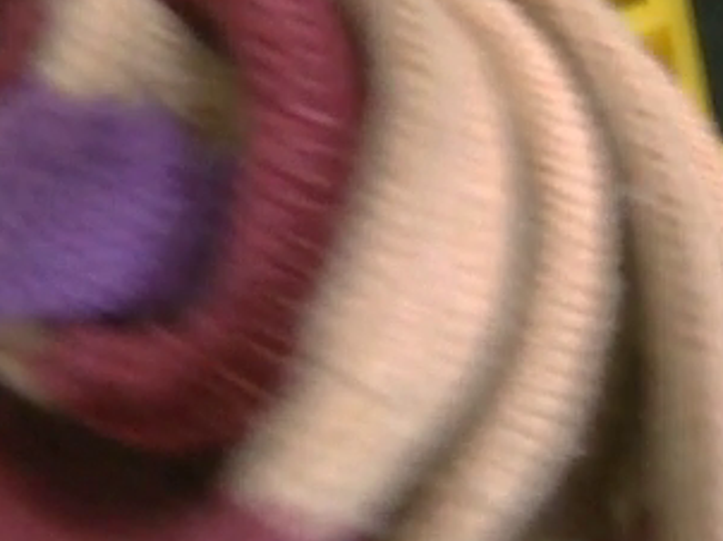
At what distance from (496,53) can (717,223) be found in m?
0.018

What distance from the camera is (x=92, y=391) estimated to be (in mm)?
50

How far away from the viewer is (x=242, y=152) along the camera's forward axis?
5.0cm

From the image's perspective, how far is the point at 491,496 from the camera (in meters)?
0.050

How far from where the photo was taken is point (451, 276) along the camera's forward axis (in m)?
0.048

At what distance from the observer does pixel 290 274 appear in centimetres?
4.8

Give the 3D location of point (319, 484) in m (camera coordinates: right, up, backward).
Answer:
(-0.002, -0.010, -0.046)

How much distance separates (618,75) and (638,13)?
4.7 cm

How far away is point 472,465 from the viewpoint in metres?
0.050

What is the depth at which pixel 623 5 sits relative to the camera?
0.104 meters

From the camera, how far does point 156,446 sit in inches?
2.00

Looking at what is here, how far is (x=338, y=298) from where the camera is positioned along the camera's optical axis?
0.154ft

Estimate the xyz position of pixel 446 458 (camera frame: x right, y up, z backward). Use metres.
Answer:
(0.005, -0.010, -0.050)

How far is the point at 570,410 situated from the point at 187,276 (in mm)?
23

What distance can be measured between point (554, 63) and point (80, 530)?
38 millimetres

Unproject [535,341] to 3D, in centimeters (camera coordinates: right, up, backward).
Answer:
(1.0, -0.4, -5.1)
